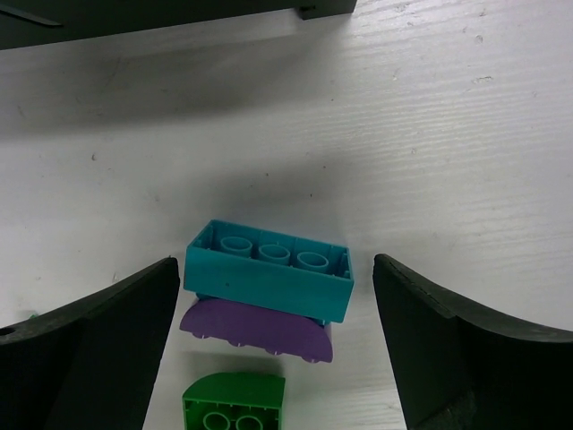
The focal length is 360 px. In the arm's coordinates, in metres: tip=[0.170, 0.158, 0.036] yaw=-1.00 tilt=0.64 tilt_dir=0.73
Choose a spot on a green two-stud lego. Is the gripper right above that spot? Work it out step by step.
Green two-stud lego: pixel (242, 400)
Going straight down, the gripper lands at: (275, 263)
Gap right in the image: about -0.017 m
Gap up in the image: about -0.066 m
Image right, in the arm's axes = (cos(yaw), sin(yaw)) = (cos(-1.00), sin(-1.00)) = (0.540, -0.841)
Image up, in the arm's axes = (-sin(yaw), cos(yaw)) = (0.841, 0.540)
Move = gap right * image right + gap up * image up = -0.017 * (0.540, -0.841) + (-0.066) * (0.841, 0.540) = (-0.065, -0.021) m
New position = tip + move = (0.170, 0.158) + (-0.065, -0.021) = (0.105, 0.137) m
Distance to move = sqrt((-0.065)^2 + (-0.021)^2) = 0.068 m
Lined up (within 0.02 m)? 0.068 >= 0.02, so no
